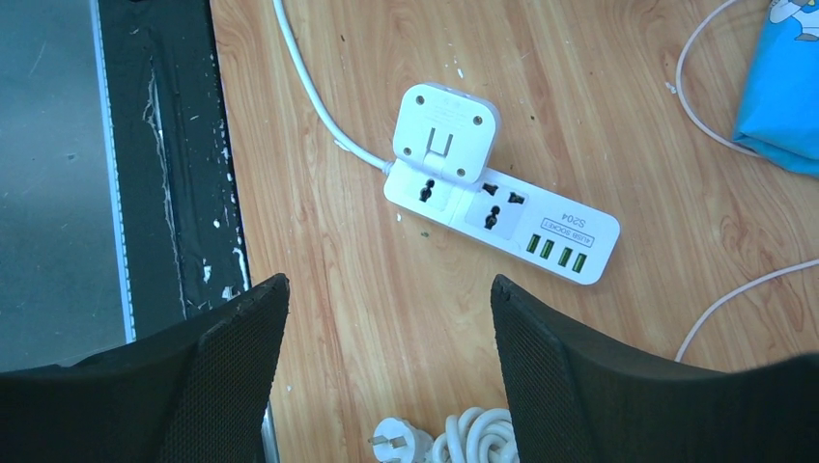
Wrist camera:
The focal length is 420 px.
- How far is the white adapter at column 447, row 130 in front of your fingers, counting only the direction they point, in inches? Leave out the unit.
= 5.5
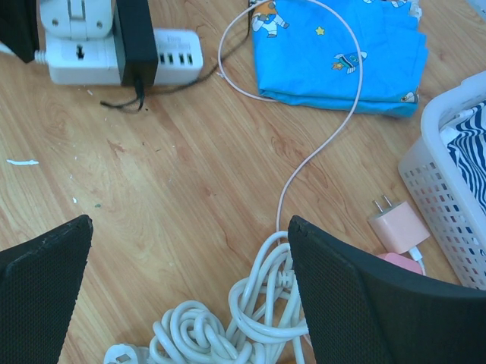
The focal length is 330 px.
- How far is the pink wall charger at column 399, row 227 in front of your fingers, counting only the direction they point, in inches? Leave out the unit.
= 3.8
